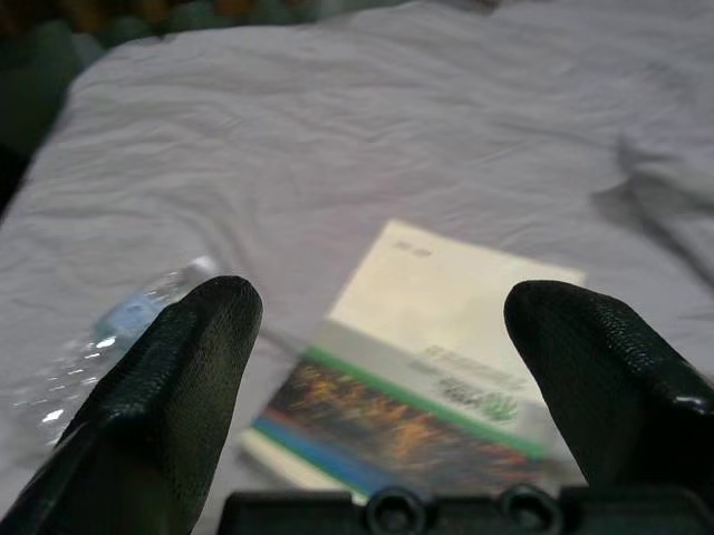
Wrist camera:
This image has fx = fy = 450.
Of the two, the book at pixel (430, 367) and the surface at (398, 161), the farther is the surface at (398, 161).
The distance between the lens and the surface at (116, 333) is 0.384 m.
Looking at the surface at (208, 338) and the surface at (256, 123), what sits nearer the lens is the surface at (208, 338).
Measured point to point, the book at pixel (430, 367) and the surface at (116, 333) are 0.268 m apart.
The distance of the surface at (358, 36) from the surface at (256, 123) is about 0.364 m.
